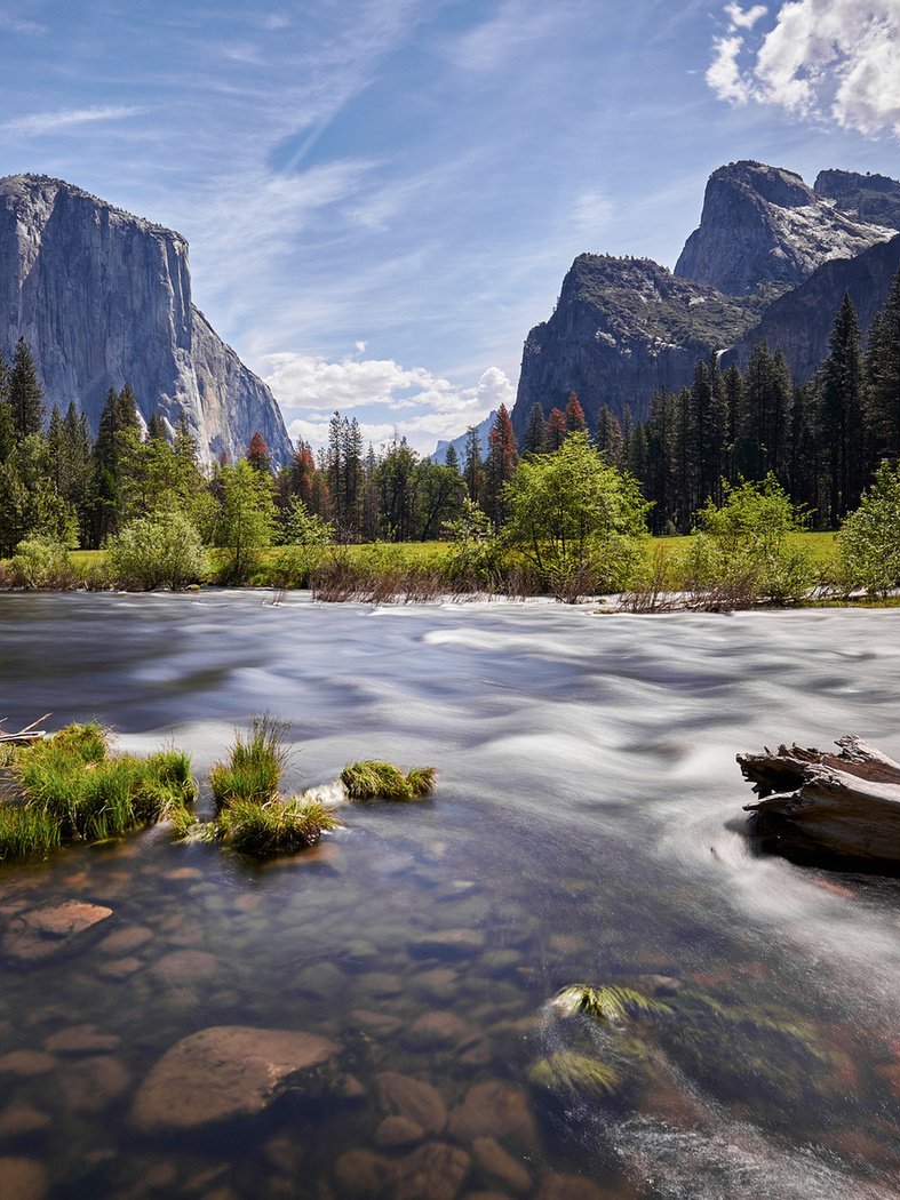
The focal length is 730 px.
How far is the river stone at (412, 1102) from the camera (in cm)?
325.0
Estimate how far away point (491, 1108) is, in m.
3.162
